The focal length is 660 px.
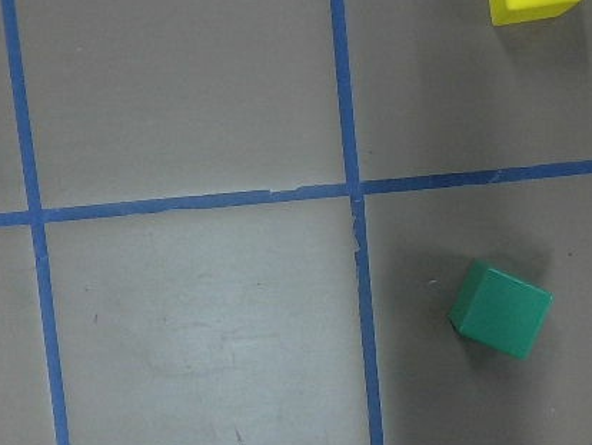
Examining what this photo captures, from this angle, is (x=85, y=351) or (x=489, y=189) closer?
(x=489, y=189)

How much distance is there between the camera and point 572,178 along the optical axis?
47.4cm

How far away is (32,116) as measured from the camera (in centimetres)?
50.2

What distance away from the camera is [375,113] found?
0.482 metres

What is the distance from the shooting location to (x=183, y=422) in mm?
512

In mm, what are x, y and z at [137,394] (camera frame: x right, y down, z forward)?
(-120, 131, 513)

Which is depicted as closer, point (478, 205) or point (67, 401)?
point (478, 205)

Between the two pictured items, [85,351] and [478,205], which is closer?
[478,205]

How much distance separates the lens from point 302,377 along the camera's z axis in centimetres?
50.2

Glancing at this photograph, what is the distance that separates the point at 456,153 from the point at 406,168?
0.038m

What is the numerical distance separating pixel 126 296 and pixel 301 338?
13.5 centimetres

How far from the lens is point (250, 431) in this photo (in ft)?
1.668

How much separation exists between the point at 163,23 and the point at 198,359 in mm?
251

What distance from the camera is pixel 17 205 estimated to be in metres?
0.508

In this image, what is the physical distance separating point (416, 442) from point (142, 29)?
36.9cm

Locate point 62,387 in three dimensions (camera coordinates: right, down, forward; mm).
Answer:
(-179, 126, 517)

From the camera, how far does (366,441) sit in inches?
19.76

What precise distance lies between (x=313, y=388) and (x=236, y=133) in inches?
7.86

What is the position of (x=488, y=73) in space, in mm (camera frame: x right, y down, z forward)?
(139, -108, 473)

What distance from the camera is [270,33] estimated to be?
0.483 meters

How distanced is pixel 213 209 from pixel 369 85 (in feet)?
0.482
